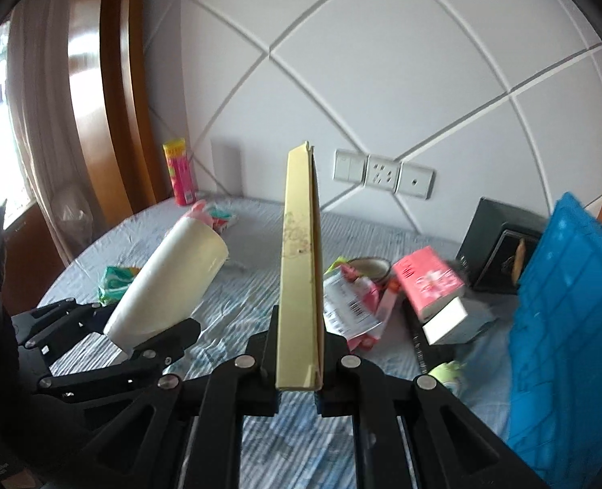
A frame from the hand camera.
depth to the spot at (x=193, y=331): 12 cm
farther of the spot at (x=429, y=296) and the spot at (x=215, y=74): the spot at (x=215, y=74)
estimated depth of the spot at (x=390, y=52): 40 cm
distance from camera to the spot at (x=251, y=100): 57 cm
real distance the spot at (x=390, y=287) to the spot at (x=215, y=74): 69 cm
